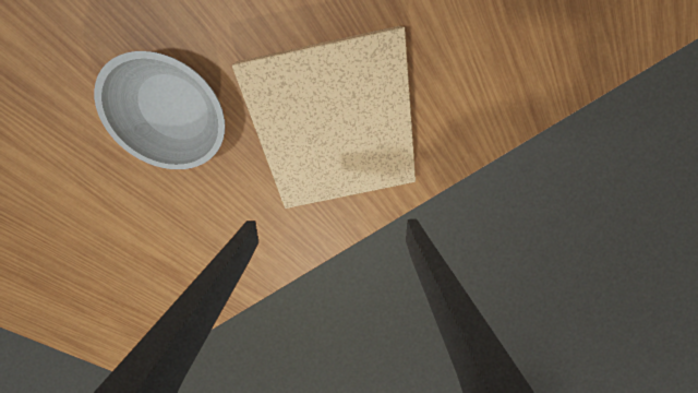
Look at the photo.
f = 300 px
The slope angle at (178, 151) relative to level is 52 deg.
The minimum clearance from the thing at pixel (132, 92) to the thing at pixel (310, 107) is 0.7in.
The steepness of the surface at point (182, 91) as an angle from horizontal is 0 deg.
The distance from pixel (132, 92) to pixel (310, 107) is 5.7in.
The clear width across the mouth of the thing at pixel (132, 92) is 3.3in.
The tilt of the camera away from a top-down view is 33 deg.
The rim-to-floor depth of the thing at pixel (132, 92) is 0.9in.
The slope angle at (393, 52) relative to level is 0 deg.
